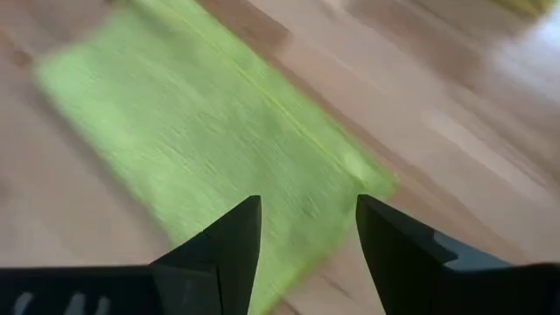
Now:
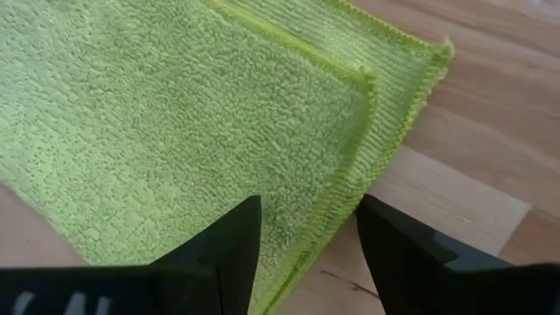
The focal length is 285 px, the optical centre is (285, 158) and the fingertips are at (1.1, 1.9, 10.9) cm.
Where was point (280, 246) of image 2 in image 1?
[299, 251]
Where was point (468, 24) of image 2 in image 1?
[403, 170]
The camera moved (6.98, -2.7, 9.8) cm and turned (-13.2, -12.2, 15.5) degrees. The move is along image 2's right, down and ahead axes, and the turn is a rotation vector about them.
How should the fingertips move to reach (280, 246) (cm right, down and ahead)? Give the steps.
In image 1: (299, 251)
Lens distortion: small
Without the rotation = (299, 251) rotated by (13.2, 12.2, -15.5) degrees = (375, 170)
Disparity in x = 375 - 280 = 95 px
Pixels from centre = 375 - 285 = 90 px
Depth = (focal length · move right - pixels from centre · move ahead) / disparity = (285 · 6.98 - 90 · 9.8) / 95 = (1989.3 - 882) / 95 = 1107.3 / 95 = 11.7 cm
Right of the camera = (x - centre x) · depth / focal length = (280 - 285) · 11.7 / 285 = -0.2 cm
Down from the camera = (y - centre y) · depth / focal length = (246 - 158) · 11.7 / 285 = 3.6 cm
From the fingertips = (right, down, depth) - fingertips = (-0.2, 3.6, 11.7) - (1.1, 1.9, 10.9) = (-1.3, 1.7, 0.8) cm
Between the fingers? no
